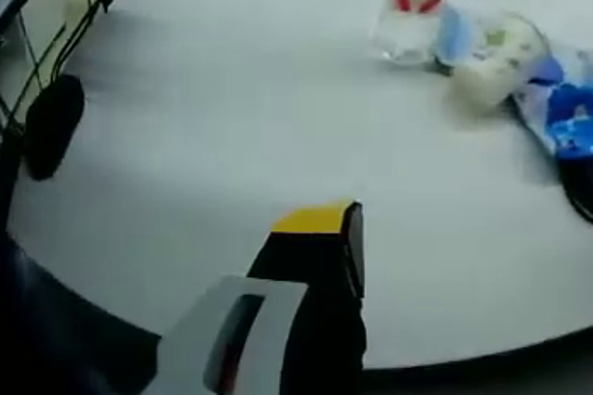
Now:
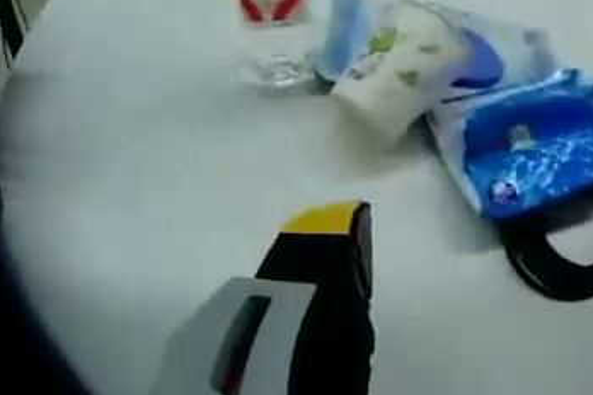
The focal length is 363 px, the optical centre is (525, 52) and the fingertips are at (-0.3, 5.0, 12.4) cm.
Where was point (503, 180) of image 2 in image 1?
[567, 138]
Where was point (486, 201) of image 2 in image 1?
[557, 148]
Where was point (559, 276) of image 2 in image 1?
out of view
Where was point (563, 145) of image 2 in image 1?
out of view
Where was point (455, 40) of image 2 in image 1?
[542, 44]
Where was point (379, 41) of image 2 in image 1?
[493, 37]
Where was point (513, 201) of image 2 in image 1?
[573, 151]
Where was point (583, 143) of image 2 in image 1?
out of view
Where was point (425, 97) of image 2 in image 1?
[519, 79]
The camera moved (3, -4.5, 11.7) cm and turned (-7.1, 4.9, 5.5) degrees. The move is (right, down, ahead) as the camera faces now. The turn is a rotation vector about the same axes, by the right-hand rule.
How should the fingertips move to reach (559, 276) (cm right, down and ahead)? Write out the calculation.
In image 1: out of view, so can't triangulate
Depth by eye ≈ 19.3 cm
Right of the camera ≈ 2.1 cm
Down from the camera ≈ 13.9 cm
Offset = (right, down, depth) - fingertips = (2.1, 13.9, 19.3) - (-0.3, 5.0, 12.4) = (2.4, 8.9, 6.9) cm
Would the fingertips close on that exact spot? no
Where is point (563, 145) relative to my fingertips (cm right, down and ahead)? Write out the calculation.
In image 1: out of view, so can't triangulate
Depth by eye ≈ 24.1 cm
Right of the camera ≈ 2.5 cm
Down from the camera ≈ 6.4 cm
Offset = (right, down, depth) - fingertips = (2.5, 6.4, 24.1) - (-0.3, 5.0, 12.4) = (2.8, 1.4, 11.7) cm
Would the fingertips close on that exact spot? no
